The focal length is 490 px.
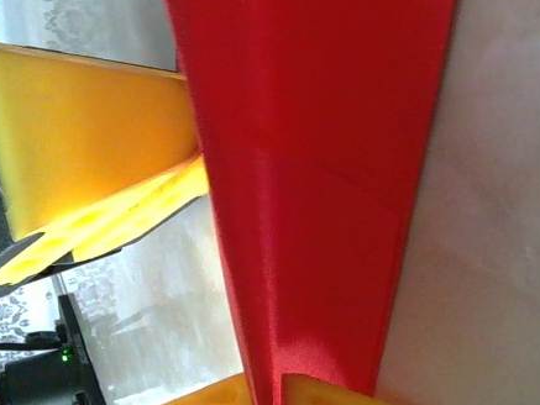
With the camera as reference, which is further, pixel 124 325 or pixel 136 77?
pixel 124 325

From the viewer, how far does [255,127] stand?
2.90 inches

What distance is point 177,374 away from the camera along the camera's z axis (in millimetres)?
194

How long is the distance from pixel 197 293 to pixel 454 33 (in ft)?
0.40

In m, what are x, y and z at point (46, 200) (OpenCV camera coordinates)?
(-0.040, 0.000, 0.087)

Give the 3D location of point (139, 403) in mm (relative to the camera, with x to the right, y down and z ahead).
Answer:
(-74, 113, 271)

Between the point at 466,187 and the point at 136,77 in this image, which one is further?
the point at 136,77

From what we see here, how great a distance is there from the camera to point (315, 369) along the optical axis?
0.09 m

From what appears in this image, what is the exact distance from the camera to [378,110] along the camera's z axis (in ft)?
0.22

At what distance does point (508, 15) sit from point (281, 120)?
0.03m

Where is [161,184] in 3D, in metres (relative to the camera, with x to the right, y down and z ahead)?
(-0.023, -0.004, 0.105)

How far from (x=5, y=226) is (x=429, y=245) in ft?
0.24

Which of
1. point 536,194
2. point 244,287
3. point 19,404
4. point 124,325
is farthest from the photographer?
point 19,404

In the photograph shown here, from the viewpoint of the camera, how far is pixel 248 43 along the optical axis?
70 millimetres

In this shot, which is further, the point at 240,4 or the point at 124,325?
the point at 124,325

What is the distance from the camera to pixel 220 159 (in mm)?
73

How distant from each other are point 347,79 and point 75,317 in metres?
0.49

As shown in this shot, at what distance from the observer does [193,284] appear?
0.16m

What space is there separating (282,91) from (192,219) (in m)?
0.09

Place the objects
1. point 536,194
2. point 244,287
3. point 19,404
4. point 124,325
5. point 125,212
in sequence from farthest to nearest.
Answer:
point 19,404
point 124,325
point 125,212
point 244,287
point 536,194

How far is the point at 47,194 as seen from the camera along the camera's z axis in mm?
87

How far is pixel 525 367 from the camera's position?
0.06 meters
